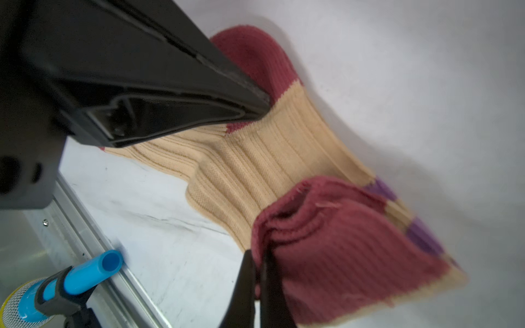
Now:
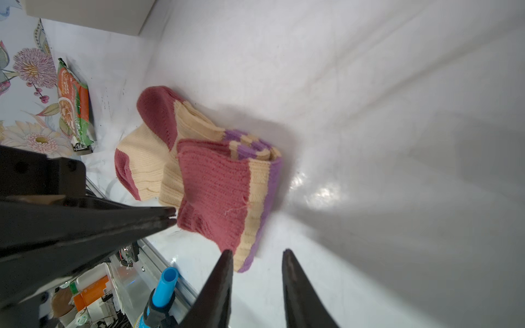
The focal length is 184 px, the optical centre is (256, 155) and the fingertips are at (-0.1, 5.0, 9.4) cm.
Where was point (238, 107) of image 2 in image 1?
[404, 158]
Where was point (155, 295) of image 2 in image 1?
[70, 277]
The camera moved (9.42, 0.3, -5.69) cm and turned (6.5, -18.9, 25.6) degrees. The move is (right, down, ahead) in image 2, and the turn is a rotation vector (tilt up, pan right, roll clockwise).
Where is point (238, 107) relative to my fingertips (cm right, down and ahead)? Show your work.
Same point in image 1: (404, 158)
Lens distortion: small
With the camera's turn undone = (404, 158) rotated by (-6.5, 18.9, -25.6) degrees = (524, 76)
Disparity in x = 524 - 238 = 286 px
Pixels from centre = 524 - 256 = 268 px
Depth = (focal length * move right - pixels from centre * move ahead) / disparity = (184 * 9.42 - 268 * (-5.69)) / 286 = (1733.28 - (-1524.92)) / 286 = 3258.2 / 286 = 11.4 cm
Right of the camera ≈ -1.1 cm
Down from the camera ≈ -2.8 cm
Offset = (right, down, depth) - fingertips = (-1.1, -2.8, 11.4) - (-0.1, 5.0, 9.4) = (-1.0, -7.8, 2.0) cm
Between the fingers? no
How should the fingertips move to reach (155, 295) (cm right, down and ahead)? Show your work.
Same point in image 1: (70, 277)
Lens distortion: small
With the camera's turn undone = (70, 277) rotated by (-6.5, 18.9, -25.6) degrees = (214, 333)
Disparity in x = 214 - 155 = 59 px
Pixels from centre = 214 - 256 = -42 px
Depth = (focal length * move right - pixels from centre * move ahead) / disparity = (184 * 9.42 - (-42) * (-5.69)) / 59 = (1733.28 - 238.98) / 59 = 1494.3 / 59 = 25.3 cm
Right of the camera ≈ -13.9 cm
Down from the camera ≈ 18.1 cm
Offset = (right, down, depth) - fingertips = (-13.9, 18.1, 25.3) - (-0.1, 5.0, 9.4) = (-13.8, 13.1, 15.9) cm
Between the fingers? no
